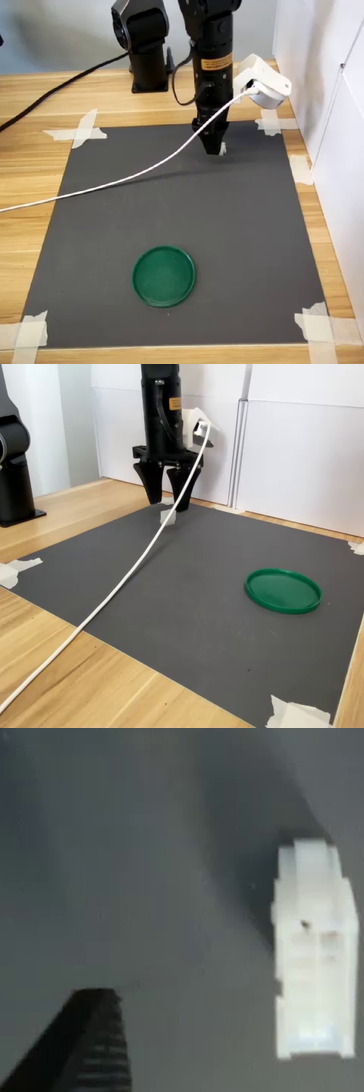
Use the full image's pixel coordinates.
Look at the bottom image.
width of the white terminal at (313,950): 1.2 cm.
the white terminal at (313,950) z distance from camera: 12.8 cm.
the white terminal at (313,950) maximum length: 3.3 cm.
